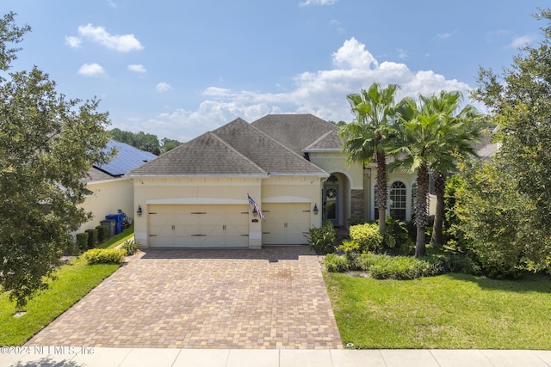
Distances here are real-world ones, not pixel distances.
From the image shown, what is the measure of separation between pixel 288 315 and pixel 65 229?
6.07 meters

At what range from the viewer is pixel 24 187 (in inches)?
225

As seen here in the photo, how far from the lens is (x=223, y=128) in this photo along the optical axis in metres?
20.9

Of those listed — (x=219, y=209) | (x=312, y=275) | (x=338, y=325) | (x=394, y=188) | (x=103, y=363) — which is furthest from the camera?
(x=394, y=188)

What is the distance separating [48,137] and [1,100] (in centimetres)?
101

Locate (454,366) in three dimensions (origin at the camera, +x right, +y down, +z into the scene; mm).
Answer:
(3695, 3793, 7312)

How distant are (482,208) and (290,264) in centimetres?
874

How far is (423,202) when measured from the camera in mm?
15062

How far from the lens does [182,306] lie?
34.1 ft

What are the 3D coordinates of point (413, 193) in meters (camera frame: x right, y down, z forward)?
(8.38, 0.63, 21.44)

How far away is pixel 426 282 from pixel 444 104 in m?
7.56

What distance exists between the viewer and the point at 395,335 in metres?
8.55

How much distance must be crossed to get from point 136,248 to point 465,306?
528 inches

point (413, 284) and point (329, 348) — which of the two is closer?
point (329, 348)

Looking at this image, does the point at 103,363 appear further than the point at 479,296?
No

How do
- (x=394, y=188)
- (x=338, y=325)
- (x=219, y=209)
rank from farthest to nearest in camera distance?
(x=394, y=188), (x=219, y=209), (x=338, y=325)

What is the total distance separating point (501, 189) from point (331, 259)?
815cm

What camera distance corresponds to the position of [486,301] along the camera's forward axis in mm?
10711

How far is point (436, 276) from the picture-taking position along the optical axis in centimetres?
1316

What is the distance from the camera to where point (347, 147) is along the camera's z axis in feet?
56.4

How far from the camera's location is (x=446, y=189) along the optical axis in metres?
16.3

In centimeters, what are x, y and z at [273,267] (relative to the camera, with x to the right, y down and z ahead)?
(-9, 336, 1406)

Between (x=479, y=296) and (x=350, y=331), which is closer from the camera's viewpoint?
(x=350, y=331)
